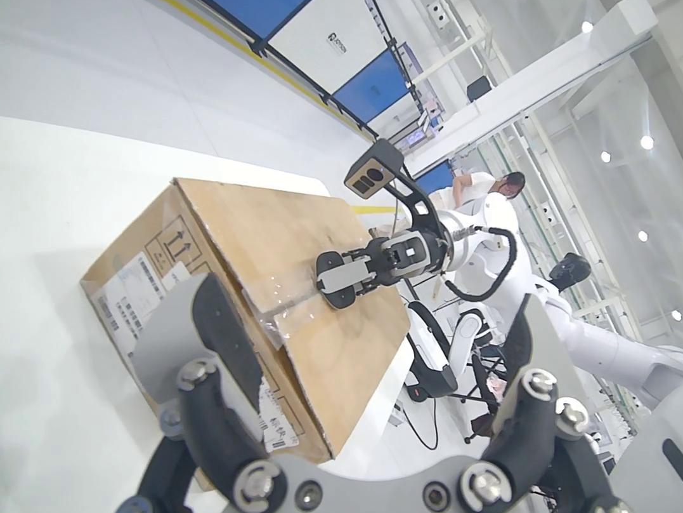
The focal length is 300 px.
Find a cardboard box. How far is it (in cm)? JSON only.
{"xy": [324, 360], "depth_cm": 26.0}
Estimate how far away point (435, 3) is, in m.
4.918
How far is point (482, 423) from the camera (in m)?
2.733
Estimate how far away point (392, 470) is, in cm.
168.9
